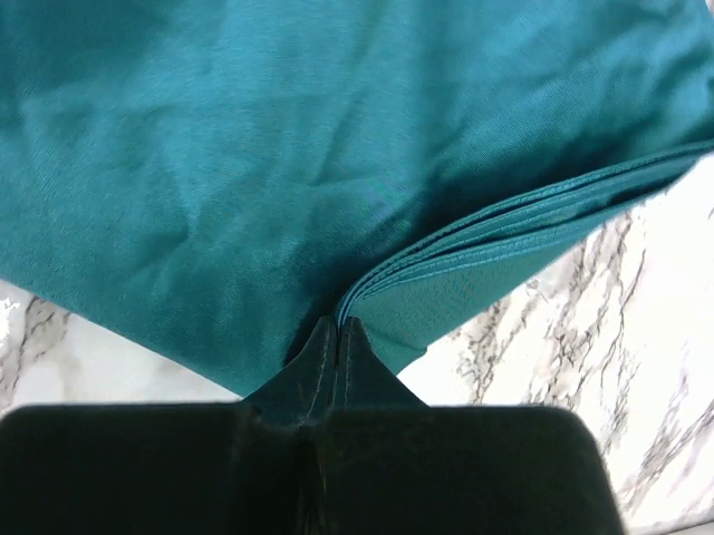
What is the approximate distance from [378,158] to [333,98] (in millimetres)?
26

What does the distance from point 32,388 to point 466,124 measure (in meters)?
0.176

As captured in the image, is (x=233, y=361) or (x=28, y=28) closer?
(x=28, y=28)

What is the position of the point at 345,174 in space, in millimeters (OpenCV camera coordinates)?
(-5, -32, 146)

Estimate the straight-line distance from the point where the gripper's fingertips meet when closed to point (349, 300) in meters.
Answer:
0.012

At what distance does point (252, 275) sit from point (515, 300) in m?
0.126

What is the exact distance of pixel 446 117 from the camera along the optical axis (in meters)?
0.157

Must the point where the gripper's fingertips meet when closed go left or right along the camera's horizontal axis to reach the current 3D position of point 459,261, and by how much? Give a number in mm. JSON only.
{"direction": "right", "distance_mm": 45}

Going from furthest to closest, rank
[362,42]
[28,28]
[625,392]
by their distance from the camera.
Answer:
[625,392]
[362,42]
[28,28]

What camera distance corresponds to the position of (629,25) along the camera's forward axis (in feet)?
0.568

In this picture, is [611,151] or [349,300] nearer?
[349,300]

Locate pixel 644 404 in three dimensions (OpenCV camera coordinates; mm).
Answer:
(184, 87, 281)

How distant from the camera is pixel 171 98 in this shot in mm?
117

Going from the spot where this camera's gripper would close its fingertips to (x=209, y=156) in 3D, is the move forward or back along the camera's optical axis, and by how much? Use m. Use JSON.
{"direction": "back", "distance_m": 0.022}

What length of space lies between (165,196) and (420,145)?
0.283 feet

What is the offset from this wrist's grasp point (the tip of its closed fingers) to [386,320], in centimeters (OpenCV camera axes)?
(1.6, 0.0, 2.4)

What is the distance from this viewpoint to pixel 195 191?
129 mm

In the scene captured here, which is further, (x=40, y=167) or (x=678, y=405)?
(x=678, y=405)

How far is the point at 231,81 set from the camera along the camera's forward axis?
4.81 inches

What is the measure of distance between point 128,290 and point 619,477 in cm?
33.6

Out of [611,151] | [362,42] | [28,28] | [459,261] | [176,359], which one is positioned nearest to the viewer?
[28,28]

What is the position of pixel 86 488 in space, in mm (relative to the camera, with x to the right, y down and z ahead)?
(-19, 15, 30)

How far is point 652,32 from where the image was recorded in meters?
0.179

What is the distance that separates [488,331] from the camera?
8.15 inches

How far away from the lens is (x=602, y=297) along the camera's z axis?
0.228 metres

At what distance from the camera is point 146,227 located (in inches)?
5.05

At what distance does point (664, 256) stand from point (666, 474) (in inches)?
7.87
